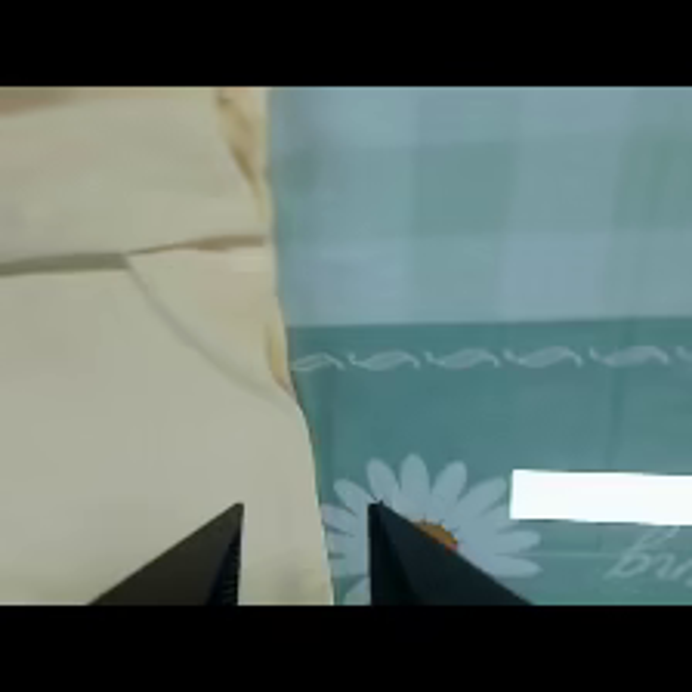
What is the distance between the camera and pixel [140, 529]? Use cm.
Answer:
41.0
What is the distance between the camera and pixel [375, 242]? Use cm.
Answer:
30.7
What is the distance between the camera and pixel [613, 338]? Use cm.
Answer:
30.9
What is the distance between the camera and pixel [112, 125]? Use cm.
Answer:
30.1
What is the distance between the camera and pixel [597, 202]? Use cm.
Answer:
28.4
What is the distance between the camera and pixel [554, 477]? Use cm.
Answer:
34.6
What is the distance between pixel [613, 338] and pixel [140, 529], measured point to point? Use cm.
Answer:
27.1
